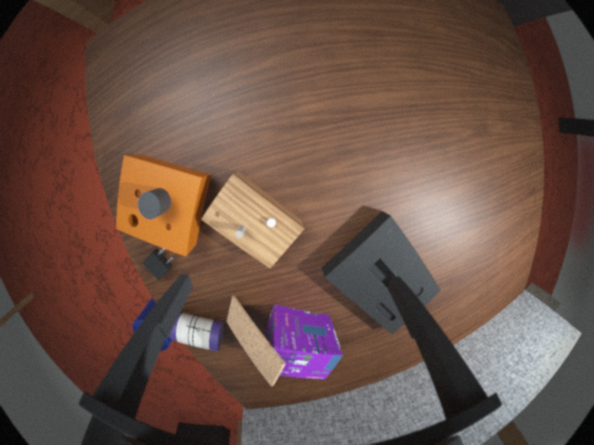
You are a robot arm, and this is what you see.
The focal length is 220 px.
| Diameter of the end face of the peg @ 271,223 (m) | 0.01 |
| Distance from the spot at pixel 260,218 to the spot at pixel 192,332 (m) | 0.22 |
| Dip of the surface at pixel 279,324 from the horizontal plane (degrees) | 90 |
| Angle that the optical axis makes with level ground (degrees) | 72 |
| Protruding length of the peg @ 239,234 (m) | 0.02 |
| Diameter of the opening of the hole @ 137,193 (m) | 0.01 |
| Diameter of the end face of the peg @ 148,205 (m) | 0.03 |
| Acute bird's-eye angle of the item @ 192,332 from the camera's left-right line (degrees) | 12 |
